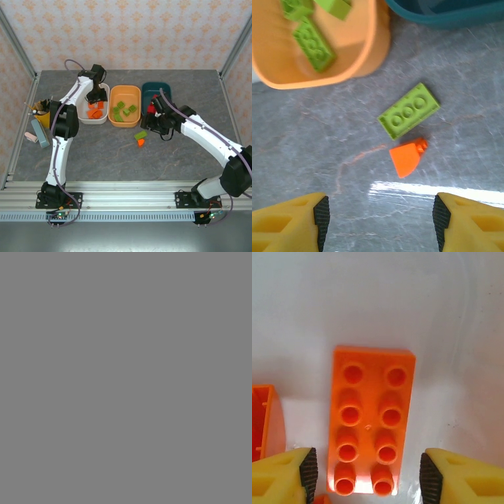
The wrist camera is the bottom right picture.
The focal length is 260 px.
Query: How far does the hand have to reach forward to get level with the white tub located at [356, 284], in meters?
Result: 0.030 m
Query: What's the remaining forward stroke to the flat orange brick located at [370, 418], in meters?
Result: 0.013 m
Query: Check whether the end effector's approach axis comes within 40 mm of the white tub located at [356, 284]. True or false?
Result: False
